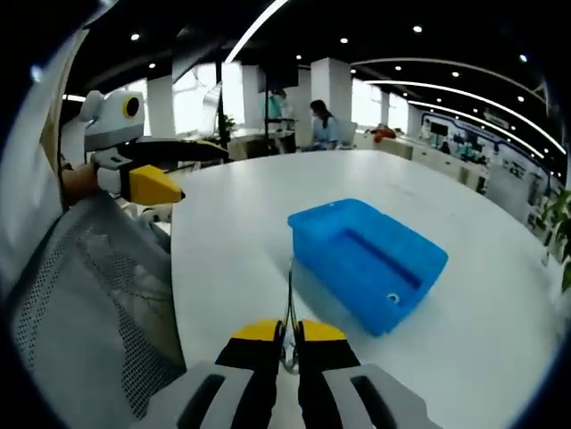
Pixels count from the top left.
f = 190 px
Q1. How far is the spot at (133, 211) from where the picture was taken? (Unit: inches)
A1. 33.8

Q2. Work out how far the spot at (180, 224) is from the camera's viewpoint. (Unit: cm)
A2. 31.7

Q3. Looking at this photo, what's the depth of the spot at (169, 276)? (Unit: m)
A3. 0.228

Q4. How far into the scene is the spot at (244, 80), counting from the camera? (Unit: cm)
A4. 317.9

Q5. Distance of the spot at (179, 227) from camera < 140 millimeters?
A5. no

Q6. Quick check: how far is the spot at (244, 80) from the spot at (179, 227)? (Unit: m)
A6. 4.433

